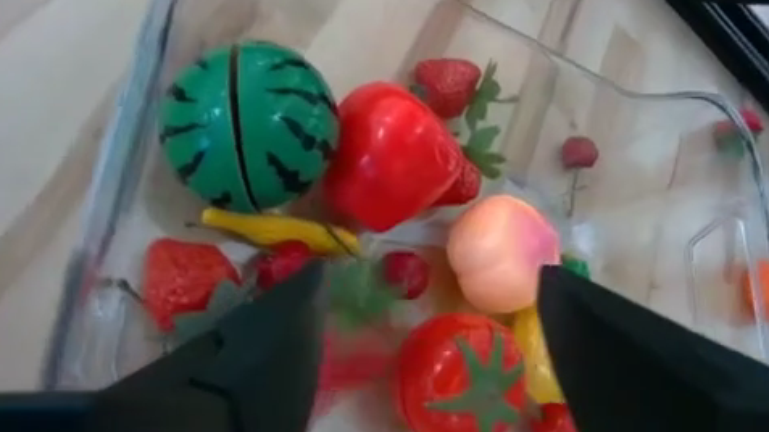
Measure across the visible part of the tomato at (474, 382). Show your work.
Real size ≈ 5.0 cm
Opposite edges: (397, 382), (524, 382)
Size in the image = 524 − 397 = 127 px
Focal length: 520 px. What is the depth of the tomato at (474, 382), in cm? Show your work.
Distance from the camera = focal length × real size ÷ size in the image = 520 × 5.0 ÷ 127 = 20.5 cm
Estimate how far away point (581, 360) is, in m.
0.087
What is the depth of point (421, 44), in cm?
29.5
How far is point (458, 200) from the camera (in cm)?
24.4
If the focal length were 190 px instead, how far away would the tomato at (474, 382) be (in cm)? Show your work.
Distance from the camera = focal length × real size ÷ size in the image = 190 × 5.0 ÷ 127 = 7.5 cm
